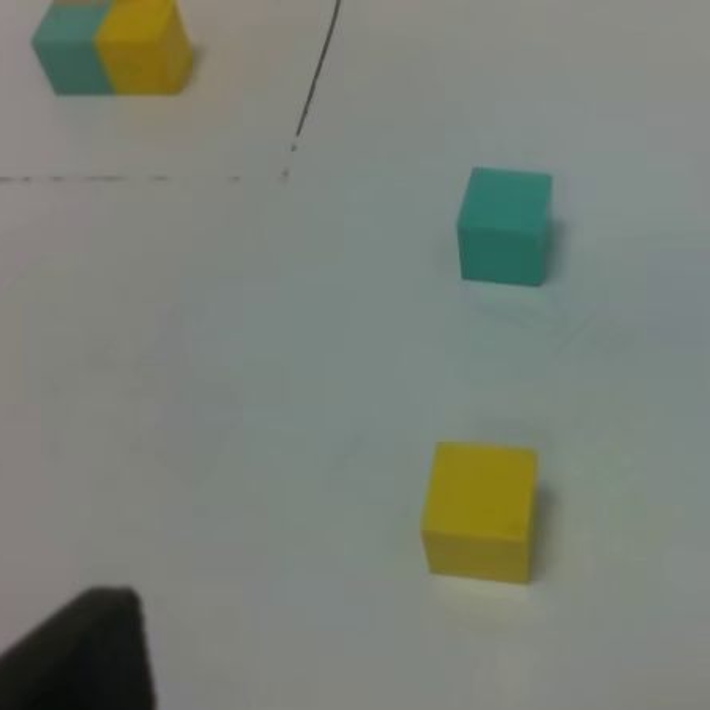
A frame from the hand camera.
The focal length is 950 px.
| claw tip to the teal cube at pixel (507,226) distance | 303 mm |
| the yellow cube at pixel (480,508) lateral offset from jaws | right: 9 mm |
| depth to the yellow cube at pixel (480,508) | 320 mm |
